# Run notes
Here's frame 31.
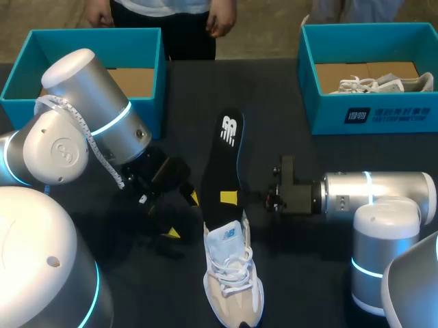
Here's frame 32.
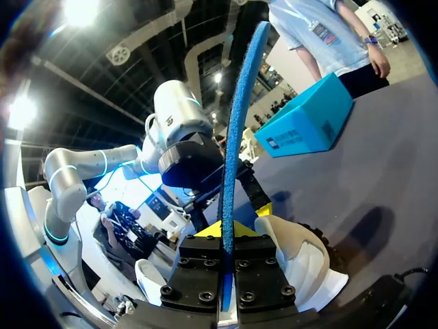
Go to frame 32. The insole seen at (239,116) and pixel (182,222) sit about 16 feet from each other.
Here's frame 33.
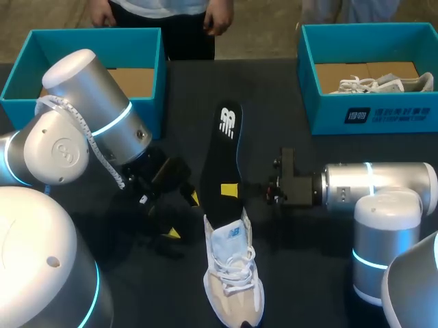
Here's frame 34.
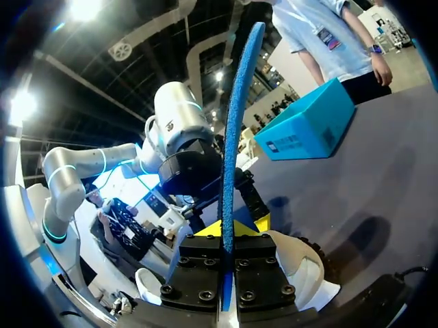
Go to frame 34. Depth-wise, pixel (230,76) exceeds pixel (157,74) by 9 feet.
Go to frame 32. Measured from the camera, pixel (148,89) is 15 feet away.
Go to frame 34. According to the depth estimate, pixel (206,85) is 22 feet from the camera.
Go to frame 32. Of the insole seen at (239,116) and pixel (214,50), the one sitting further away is pixel (214,50).
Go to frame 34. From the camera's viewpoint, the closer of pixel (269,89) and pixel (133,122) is pixel (133,122).
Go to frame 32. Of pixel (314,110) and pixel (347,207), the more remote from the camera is pixel (314,110).
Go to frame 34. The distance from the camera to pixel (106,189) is 4 feet.
